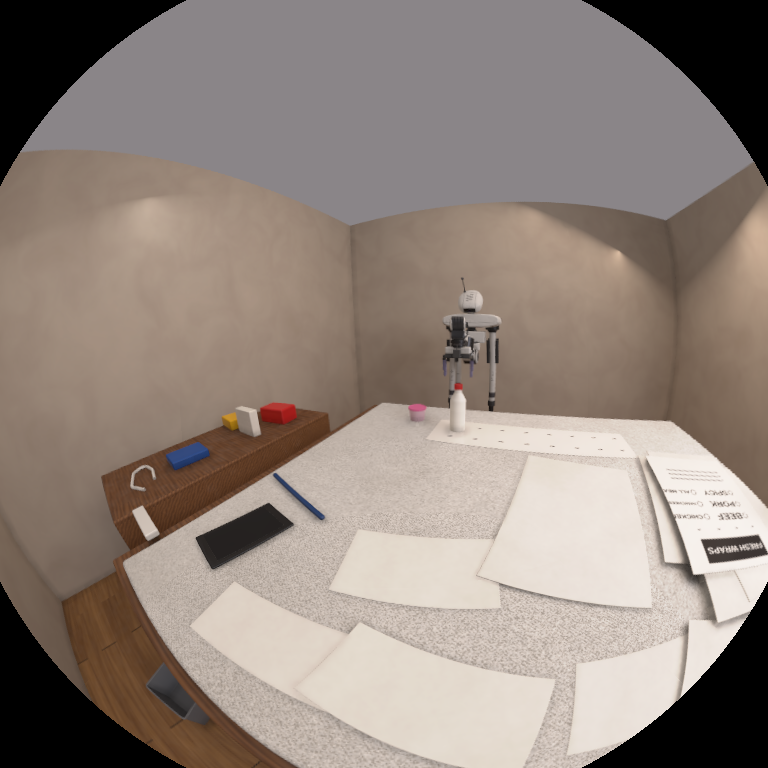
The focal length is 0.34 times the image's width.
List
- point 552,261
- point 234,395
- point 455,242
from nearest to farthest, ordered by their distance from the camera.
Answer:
point 234,395, point 552,261, point 455,242

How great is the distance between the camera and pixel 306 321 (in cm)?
243.4

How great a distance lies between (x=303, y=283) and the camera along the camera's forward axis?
233.5 centimetres

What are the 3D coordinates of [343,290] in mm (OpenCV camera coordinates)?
(-484, -1118, 2952)

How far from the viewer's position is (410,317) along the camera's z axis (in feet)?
9.48

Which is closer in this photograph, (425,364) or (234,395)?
(234,395)

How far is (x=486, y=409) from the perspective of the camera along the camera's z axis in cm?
273.8

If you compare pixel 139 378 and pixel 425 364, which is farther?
pixel 425 364

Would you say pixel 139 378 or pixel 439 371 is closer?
pixel 139 378

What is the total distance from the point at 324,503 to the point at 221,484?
558 millimetres

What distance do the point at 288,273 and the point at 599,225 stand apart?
3.24 meters

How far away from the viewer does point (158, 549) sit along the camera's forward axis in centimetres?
40.4

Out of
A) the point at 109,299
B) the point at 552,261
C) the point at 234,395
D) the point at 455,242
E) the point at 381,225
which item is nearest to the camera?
the point at 109,299

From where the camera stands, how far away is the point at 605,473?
0.64 meters

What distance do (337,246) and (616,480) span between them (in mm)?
3207

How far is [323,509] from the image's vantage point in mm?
672

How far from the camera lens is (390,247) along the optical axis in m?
2.79

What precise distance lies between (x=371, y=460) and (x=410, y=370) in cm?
216.0

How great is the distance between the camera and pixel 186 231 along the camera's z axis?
1.18 metres

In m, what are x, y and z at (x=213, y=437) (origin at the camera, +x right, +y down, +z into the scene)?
(-0.943, 0.296, 1.206)

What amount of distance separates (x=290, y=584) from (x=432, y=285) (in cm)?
283.1

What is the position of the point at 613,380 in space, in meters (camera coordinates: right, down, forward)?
(2.444, -0.037, 2.014)

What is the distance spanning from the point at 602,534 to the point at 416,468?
644 mm
